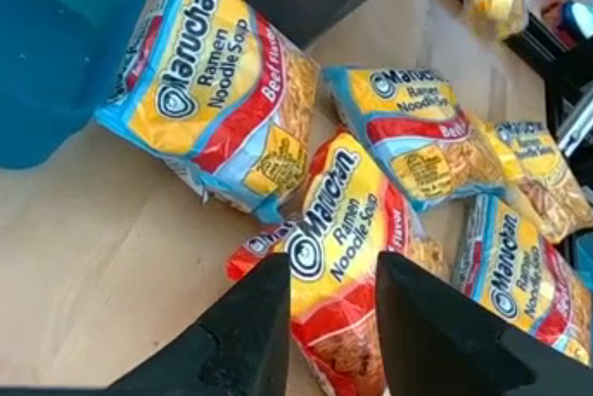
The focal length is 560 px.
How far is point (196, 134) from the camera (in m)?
0.268
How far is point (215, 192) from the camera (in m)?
0.284
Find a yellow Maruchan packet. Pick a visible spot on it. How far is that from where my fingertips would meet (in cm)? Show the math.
Where the fingertips would meet: pixel (330, 273), depth: about 11.0 cm
Yellow Maruchan packet: pixel (547, 198), depth: about 44.5 cm
Ahead = object depth - fingertip depth = 44.5 - 11.0 = 33.5 cm
Right of the fingertips: about 20.5 cm
Down from the fingertips: about -0.1 cm
Straight-line distance = sqrt(ahead^2 + right^2 + down^2) = sqrt(33.5^2 + 20.5^2 + (-0.1)^2) = 39.3 cm
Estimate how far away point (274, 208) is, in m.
0.288
